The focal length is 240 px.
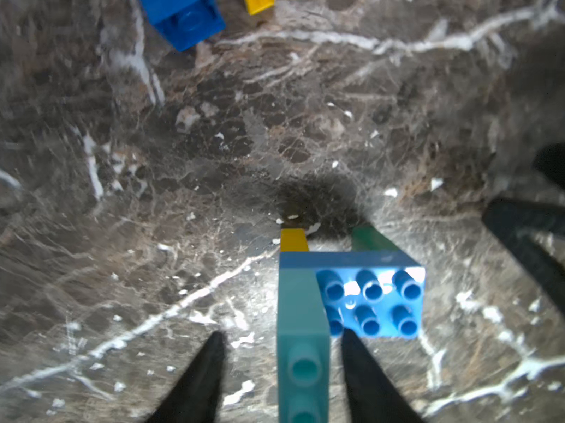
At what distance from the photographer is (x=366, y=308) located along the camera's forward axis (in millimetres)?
106

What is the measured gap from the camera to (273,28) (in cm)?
13.7

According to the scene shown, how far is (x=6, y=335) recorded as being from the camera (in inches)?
7.08

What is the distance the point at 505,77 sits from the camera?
5.56 inches

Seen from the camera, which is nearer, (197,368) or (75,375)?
(197,368)

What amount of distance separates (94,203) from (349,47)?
0.188 meters

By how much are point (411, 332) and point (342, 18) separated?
0.159 m

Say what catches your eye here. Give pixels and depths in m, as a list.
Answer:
- light blue brick (371, 300): 0.103 m
- teal brick (301, 329): 0.068 m

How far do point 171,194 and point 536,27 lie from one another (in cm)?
23.8

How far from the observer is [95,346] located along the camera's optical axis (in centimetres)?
18.1

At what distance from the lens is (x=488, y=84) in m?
0.142

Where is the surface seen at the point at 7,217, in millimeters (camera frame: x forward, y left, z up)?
(161, 191, -4)

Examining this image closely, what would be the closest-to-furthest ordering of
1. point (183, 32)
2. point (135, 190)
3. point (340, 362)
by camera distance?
point (183, 32)
point (135, 190)
point (340, 362)

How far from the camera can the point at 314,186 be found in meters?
0.155

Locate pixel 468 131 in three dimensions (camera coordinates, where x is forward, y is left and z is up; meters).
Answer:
(0.147, -0.115, 0.047)

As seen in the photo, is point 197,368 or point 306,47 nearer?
point 197,368

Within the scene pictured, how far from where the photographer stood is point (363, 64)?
0.460 ft
